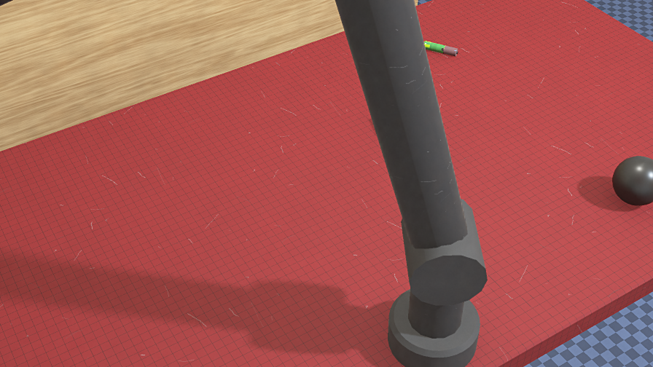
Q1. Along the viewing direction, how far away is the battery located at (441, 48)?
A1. 106.6 cm

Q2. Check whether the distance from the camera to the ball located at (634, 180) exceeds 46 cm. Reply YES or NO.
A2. YES

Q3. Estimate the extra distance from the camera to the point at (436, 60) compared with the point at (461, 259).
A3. 44.0 cm

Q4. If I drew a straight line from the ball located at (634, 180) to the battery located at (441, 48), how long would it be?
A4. 33.0 cm

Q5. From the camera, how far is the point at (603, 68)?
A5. 104.4 cm

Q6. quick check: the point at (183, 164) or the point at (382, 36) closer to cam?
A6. the point at (382, 36)

